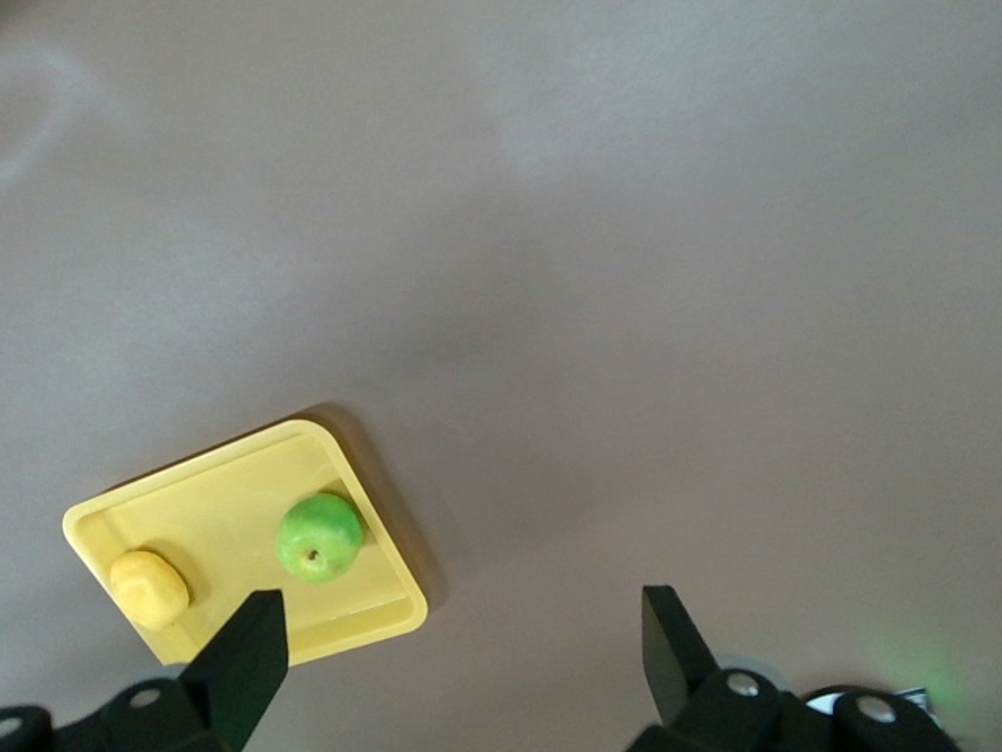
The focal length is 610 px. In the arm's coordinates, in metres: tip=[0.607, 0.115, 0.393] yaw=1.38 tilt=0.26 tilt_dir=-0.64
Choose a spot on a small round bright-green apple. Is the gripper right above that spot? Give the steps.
Small round bright-green apple: at (318, 544)
Spot straight below the gripper: (539, 291)
Error right in the image ≈ -0.202 m
Error up in the image ≈ -0.226 m
Image right, in the arm's axes = (cos(yaw), sin(yaw)) = (cos(1.38), sin(1.38)) = (0.190, 0.982)
Image up, in the arm's axes = (-sin(yaw), cos(yaw)) = (-0.982, 0.190)
Move = error right × image right + error up × image up = -0.202 × (0.190, 0.982) + (-0.226) × (-0.982, 0.190) = (0.184, -0.241) m
New position = tip + move = (0.607, 0.115) + (0.184, -0.241) = (0.791, -0.126) m
Length of the move = √(0.184² + (-0.241)²) = 0.303 m
Lined up (within 0.02 m)? 0.303 ≥ 0.02, so no
